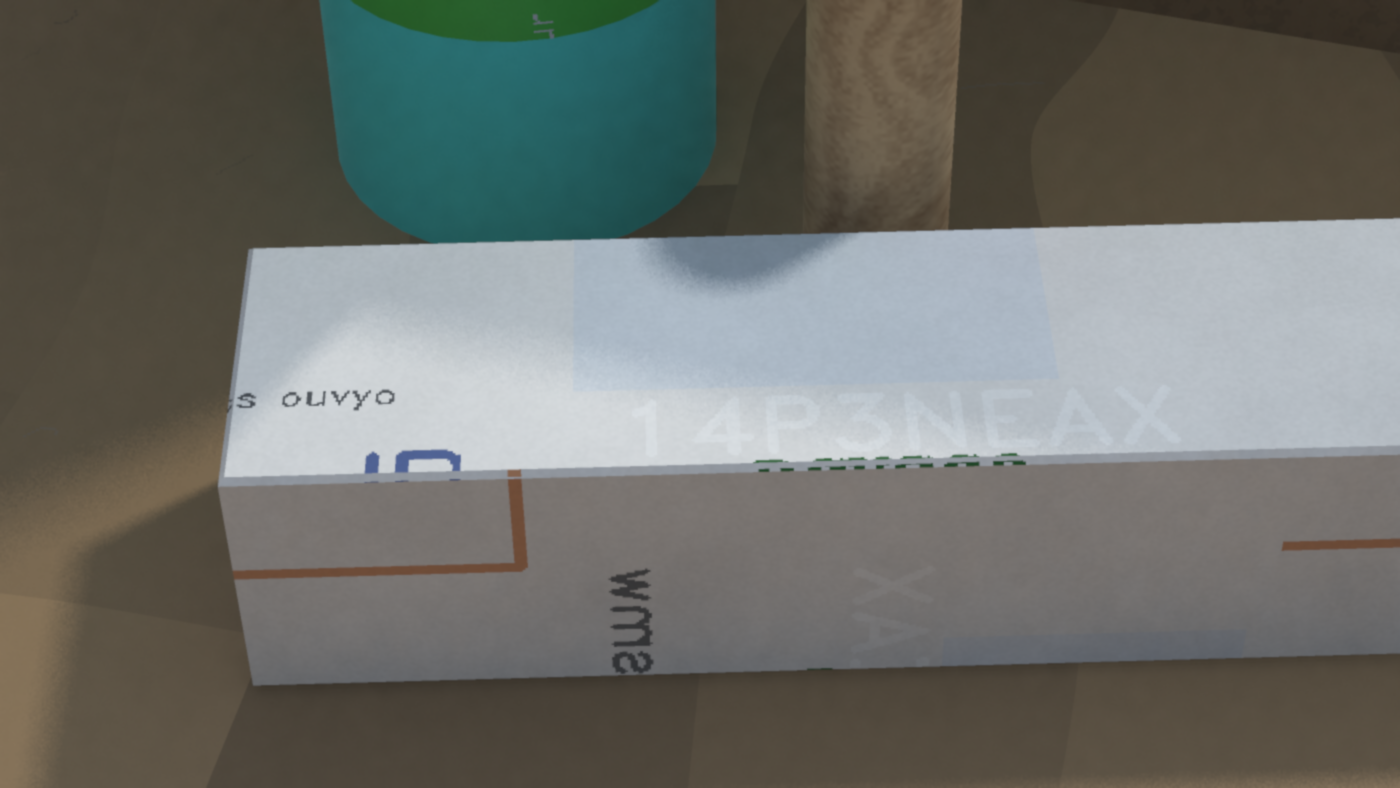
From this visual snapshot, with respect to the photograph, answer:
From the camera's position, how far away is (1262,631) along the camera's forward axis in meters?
0.38

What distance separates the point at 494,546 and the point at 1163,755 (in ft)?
0.29

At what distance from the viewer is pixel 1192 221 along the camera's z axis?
0.44 metres

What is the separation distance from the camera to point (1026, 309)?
1.222 ft

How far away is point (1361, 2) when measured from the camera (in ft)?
1.54

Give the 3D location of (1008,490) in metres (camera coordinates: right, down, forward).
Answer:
(0.038, 0.012, 0.356)

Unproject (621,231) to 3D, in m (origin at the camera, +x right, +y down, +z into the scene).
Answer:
(-0.012, -0.025, 0.442)

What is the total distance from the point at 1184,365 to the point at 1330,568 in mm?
32

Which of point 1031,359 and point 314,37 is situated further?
point 314,37

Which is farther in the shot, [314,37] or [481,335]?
[314,37]

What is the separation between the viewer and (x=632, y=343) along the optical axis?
36.9cm

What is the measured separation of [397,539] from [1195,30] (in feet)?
0.61

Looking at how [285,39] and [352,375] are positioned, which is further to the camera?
[285,39]

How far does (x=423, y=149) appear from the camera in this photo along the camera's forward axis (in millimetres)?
429

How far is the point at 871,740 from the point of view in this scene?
0.37 metres

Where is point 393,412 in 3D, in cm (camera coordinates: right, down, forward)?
(-3.8, 0.2, 36.0)

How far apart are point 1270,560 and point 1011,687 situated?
0.04 m

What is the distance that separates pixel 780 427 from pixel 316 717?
0.07m

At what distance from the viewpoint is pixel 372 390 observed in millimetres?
363

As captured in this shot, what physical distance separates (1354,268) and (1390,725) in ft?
0.19

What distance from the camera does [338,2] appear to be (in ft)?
1.39
